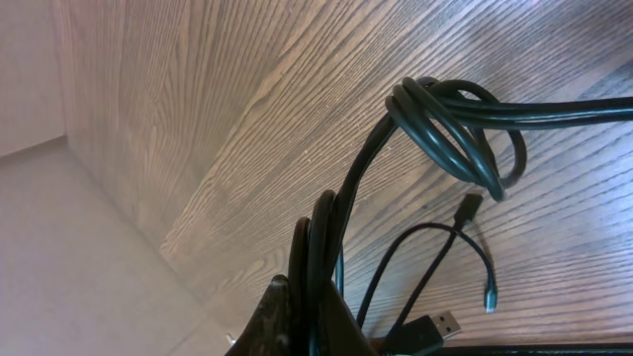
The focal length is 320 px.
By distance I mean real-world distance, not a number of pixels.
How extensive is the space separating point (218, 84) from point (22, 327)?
0.737 meters

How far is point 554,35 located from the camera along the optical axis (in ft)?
0.606

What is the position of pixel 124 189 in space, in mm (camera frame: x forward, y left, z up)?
(777, 462, -32)

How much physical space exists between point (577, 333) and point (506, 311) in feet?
0.170

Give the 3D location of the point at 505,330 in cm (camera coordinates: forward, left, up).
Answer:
(31.5, -19.0, -15.3)

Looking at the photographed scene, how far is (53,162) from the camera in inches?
33.00

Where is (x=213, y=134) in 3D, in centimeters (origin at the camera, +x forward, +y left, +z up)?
(43.7, 13.7, 5.6)

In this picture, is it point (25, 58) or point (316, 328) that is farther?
point (25, 58)

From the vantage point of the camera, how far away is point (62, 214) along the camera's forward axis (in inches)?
31.68

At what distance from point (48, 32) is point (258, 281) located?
0.576m

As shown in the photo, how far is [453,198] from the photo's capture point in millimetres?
276

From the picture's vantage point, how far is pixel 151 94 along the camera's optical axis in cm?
47.6

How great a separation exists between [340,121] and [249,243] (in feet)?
1.023

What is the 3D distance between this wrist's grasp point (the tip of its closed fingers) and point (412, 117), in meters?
0.065

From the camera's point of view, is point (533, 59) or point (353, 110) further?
point (353, 110)

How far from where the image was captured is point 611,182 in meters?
0.205

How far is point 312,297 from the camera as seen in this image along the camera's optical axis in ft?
0.269

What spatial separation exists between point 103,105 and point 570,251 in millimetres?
714

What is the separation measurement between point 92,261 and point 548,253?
3.055 feet

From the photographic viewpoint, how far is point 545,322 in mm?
284

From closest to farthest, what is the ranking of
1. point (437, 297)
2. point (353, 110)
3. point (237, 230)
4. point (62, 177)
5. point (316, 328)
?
1. point (316, 328)
2. point (353, 110)
3. point (437, 297)
4. point (237, 230)
5. point (62, 177)

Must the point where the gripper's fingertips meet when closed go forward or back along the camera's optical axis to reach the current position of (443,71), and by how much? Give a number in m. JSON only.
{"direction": "forward", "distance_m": 0.135}

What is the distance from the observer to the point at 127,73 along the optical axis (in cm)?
48.8

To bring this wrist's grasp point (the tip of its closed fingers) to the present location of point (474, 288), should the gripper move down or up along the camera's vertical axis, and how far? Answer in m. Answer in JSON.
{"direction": "down", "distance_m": 0.074}

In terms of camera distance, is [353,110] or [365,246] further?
[365,246]

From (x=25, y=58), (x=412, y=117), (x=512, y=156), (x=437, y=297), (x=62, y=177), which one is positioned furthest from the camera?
(x=62, y=177)

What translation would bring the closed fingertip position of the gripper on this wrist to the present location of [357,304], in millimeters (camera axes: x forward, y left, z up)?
(345, -60, -141)
